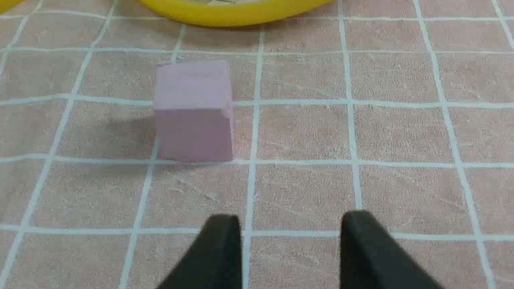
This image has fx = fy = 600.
The width across the pink cube @ (193, 101) works out to 3.3 centimeters.
The longest visible dimension of the pink cube @ (193, 101) is 4.7 centimeters.
The distance from the camera to the pink cube @ (193, 101) comes out to 26.4 centimeters.
